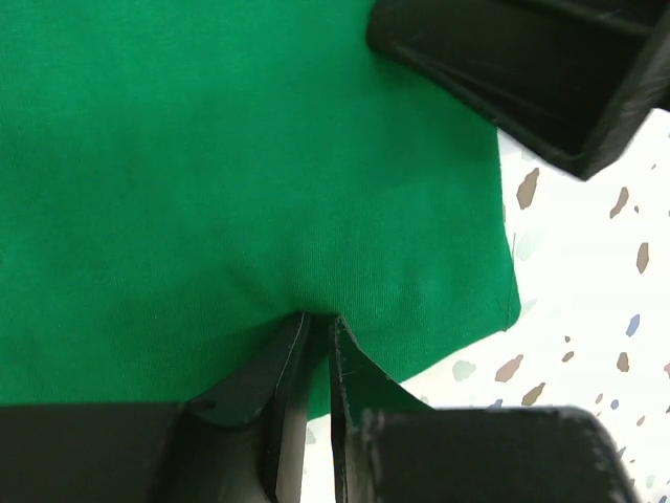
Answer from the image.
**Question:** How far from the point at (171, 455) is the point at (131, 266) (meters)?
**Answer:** 0.094

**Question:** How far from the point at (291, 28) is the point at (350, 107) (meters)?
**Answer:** 0.028

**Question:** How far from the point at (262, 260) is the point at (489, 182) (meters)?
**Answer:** 0.093

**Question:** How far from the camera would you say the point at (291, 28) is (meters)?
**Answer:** 0.116

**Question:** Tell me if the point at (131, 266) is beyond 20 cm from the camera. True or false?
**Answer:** False.

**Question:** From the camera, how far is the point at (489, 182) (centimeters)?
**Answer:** 15.9

